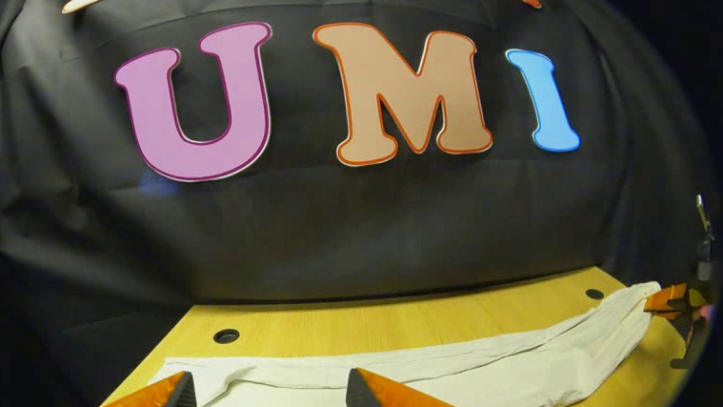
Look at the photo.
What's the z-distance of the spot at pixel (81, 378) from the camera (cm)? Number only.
41.3
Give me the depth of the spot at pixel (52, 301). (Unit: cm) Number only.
40.1
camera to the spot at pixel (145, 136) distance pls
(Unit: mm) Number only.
451
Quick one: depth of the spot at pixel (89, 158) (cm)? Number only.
43.0
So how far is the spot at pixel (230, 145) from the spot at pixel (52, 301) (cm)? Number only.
62.0
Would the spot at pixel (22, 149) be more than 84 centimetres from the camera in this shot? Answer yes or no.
no
